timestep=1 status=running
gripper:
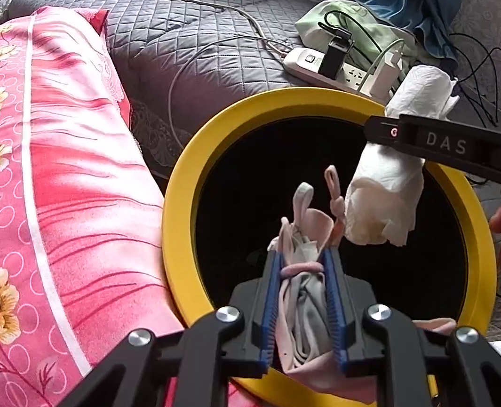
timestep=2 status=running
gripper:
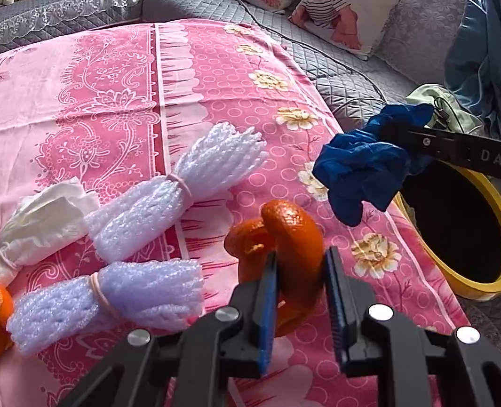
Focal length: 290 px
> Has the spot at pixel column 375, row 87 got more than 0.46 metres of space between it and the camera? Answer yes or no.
Yes.
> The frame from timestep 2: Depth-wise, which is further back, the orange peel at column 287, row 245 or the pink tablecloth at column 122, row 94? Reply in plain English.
The pink tablecloth is more distant.
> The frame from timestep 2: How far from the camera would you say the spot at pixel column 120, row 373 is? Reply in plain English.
Roughly 0.062 metres from the viewpoint.
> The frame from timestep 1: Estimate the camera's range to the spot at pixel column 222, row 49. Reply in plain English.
About 0.443 metres from the camera.
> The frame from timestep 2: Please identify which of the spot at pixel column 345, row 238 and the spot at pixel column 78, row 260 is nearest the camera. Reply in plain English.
Going with the spot at pixel column 78, row 260.
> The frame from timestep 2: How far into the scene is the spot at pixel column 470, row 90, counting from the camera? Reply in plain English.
The depth is 0.663 metres.
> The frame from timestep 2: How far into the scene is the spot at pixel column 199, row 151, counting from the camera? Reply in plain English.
Around 0.208 metres.
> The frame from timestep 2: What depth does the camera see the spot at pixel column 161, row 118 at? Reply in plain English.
It's about 0.279 metres away.
